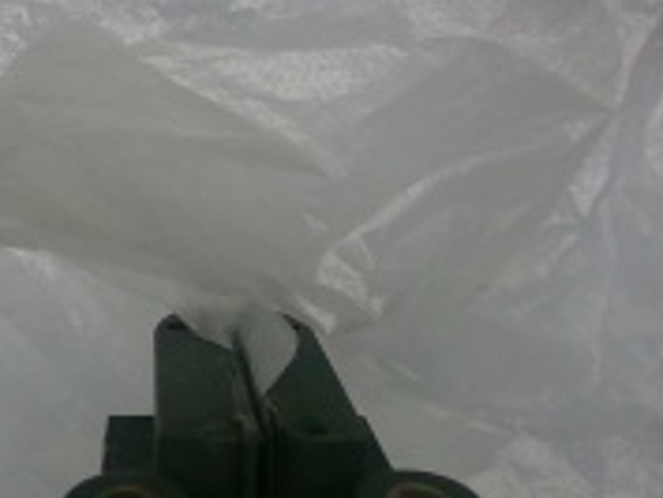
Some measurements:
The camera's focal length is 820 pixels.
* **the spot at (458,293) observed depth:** 5.9 inches
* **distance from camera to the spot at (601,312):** 6.1 inches
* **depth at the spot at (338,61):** 6.4 inches
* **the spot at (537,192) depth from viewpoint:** 6.3 inches
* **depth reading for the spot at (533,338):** 5.9 inches
